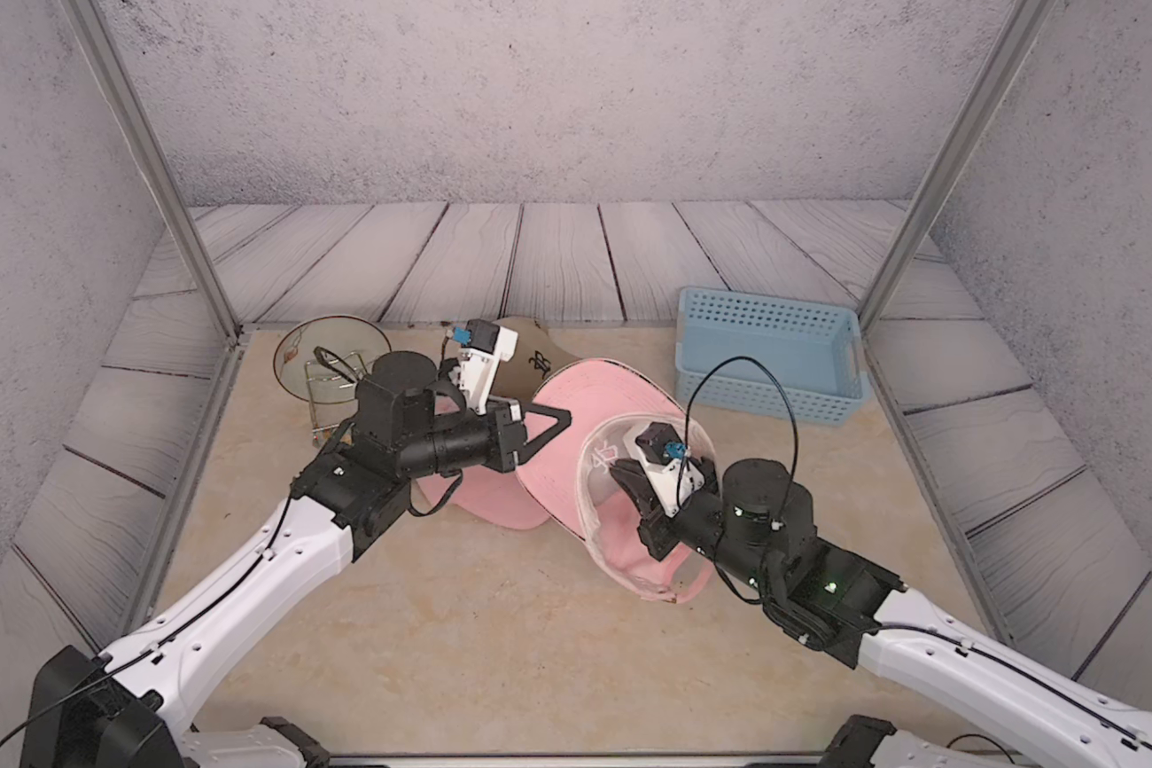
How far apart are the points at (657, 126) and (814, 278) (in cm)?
43.7
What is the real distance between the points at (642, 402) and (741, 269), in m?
0.595
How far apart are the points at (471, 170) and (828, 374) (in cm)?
69.1
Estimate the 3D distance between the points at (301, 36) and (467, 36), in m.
0.220
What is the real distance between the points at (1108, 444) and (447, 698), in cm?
82.5
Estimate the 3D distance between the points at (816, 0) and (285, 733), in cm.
105.2
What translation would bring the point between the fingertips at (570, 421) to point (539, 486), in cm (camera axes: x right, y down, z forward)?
-3.3, 6.6, -1.0
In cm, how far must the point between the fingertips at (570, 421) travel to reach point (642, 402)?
7.8
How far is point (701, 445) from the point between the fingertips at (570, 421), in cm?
15.2
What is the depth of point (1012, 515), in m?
0.913
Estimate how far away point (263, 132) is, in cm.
98.6
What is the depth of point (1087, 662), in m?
0.795
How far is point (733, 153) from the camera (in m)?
1.010
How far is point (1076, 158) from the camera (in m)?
0.800
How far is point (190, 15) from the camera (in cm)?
86.4
